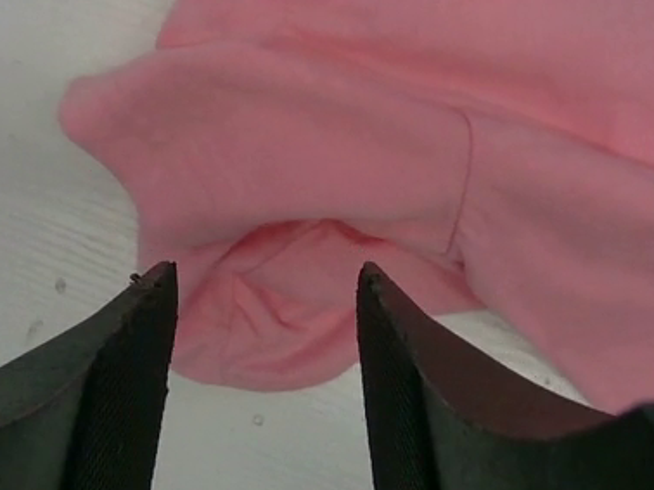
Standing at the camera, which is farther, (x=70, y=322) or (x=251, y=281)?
(x=70, y=322)

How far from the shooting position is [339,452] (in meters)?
0.265

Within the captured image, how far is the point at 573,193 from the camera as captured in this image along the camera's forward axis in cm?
21.6

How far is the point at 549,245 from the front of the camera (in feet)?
0.750

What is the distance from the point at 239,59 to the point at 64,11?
90 millimetres

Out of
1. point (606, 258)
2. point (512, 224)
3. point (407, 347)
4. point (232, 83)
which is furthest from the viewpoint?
point (606, 258)

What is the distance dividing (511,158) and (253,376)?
0.390 ft

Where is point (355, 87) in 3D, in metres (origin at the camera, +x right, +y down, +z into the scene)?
(0.008, -0.048, 0.202)

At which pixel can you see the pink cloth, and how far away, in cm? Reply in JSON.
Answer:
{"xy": [457, 111], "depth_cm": 20.7}

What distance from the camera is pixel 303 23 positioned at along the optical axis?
205mm

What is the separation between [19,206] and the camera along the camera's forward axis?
249 millimetres

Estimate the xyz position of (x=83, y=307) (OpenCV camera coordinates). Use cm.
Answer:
(-9.3, 2.4, 25.5)

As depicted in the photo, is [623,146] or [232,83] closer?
[232,83]

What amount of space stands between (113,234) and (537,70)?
16.0cm

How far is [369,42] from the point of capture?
20.7 cm

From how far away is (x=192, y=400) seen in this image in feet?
0.857

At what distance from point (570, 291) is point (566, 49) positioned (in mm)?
87

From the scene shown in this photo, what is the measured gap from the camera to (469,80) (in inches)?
8.29
